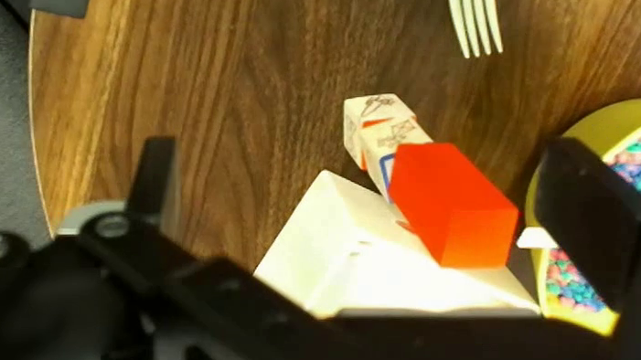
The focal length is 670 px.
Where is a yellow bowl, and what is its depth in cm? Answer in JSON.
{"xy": [622, 122], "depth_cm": 35.5}
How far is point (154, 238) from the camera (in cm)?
11.2
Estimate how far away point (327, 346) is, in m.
0.08
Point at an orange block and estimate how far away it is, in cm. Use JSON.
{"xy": [459, 212], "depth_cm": 26.6}
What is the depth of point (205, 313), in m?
0.09
